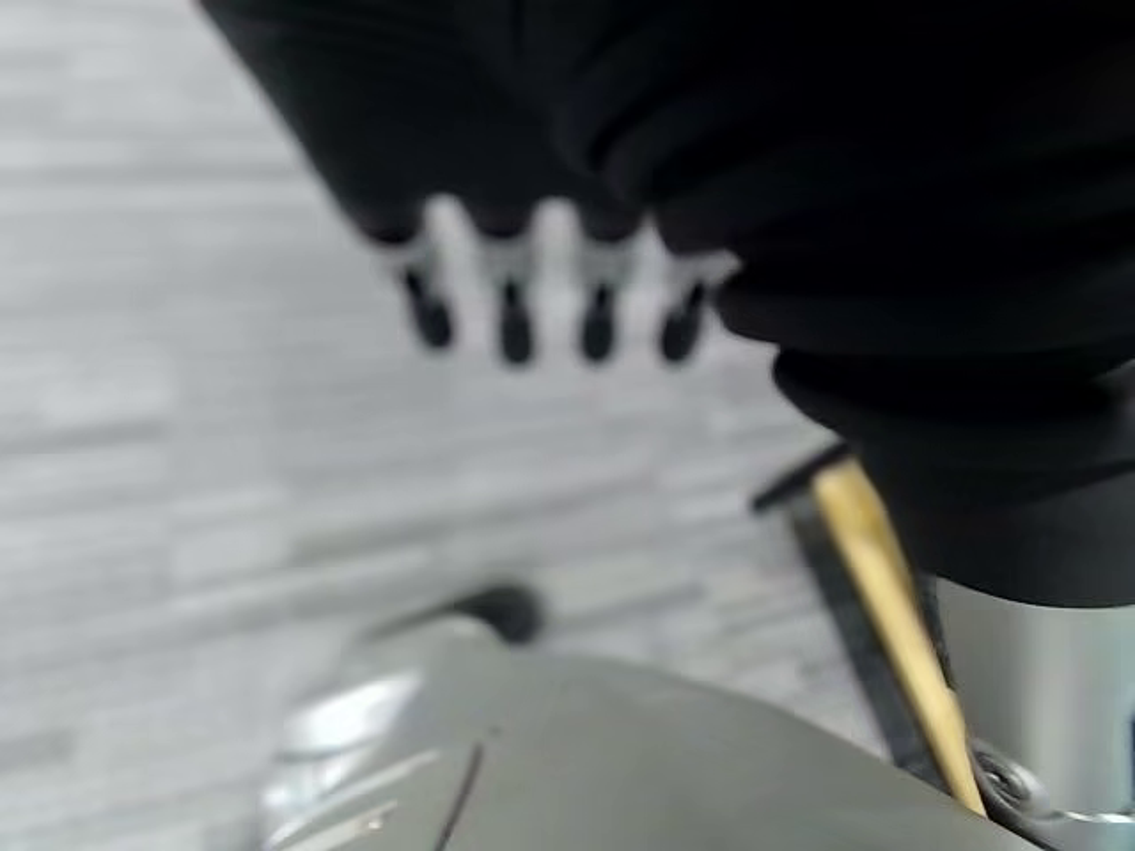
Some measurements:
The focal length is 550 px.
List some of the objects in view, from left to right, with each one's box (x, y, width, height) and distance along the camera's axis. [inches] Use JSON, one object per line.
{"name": "black plastic part", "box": [403, 269, 51, 80], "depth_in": 6.3}
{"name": "black plastic part", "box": [450, 585, 94, 60], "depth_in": 22.9}
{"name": "black plastic part", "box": [500, 282, 36, 83], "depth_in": 7.0}
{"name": "black plastic part", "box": [580, 284, 37, 79], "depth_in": 7.6}
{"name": "black plastic part", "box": [658, 284, 48, 79], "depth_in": 7.9}
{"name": "yellow wooden stick", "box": [812, 463, 172, 353], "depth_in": 23.4}

